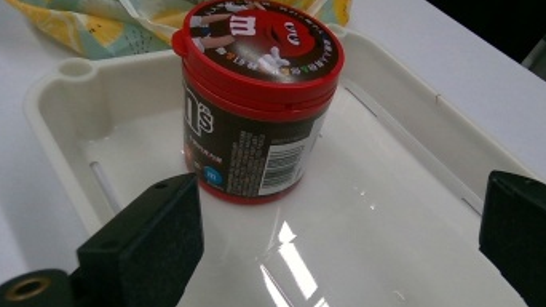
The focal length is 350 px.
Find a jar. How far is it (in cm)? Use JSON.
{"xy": [253, 99], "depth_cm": 12.3}
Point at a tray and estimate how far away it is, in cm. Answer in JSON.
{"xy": [55, 93], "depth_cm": 14.6}
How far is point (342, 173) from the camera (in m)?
0.207
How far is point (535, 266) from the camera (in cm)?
7.5
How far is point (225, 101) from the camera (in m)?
0.125
